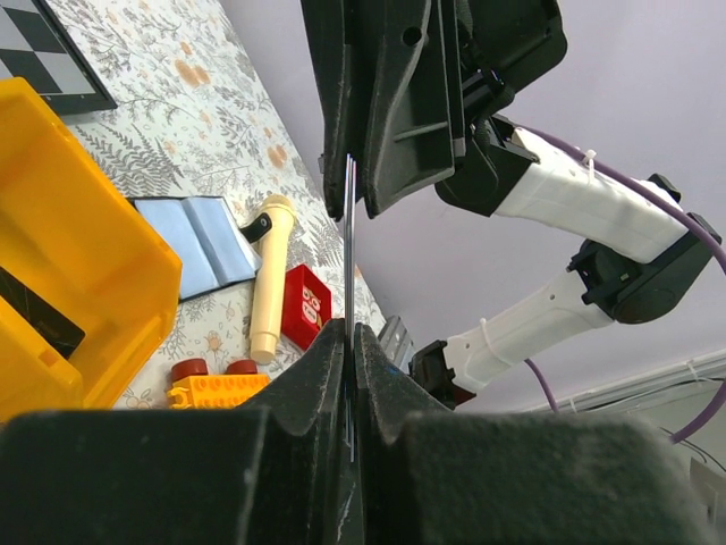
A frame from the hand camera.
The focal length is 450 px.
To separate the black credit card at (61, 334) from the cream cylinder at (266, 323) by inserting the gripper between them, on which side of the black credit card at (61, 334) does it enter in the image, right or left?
right
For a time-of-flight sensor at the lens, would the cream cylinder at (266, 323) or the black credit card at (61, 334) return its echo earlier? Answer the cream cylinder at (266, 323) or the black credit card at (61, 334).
the black credit card
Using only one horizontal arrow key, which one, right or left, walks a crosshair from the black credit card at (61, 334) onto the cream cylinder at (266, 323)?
right
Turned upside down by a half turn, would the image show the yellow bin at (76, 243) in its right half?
yes
